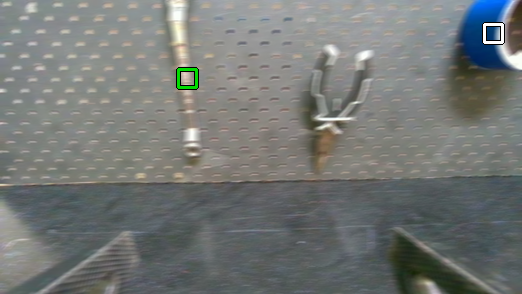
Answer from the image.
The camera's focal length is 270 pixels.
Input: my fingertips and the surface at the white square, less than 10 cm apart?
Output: no
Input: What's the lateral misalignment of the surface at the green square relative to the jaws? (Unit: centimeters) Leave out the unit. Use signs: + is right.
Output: -9.6
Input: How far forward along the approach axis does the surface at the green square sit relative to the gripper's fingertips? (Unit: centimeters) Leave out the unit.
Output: 23.9
